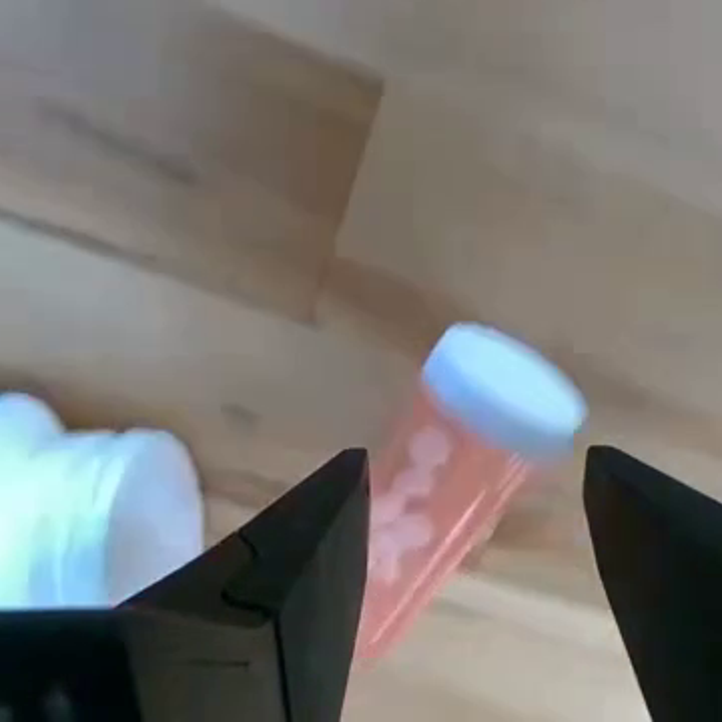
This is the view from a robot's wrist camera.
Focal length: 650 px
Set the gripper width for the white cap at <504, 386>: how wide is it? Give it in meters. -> 0.019 meters
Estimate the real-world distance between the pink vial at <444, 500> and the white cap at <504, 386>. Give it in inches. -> 1.1 inches
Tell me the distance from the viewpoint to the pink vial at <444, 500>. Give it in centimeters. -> 13.0 centimeters
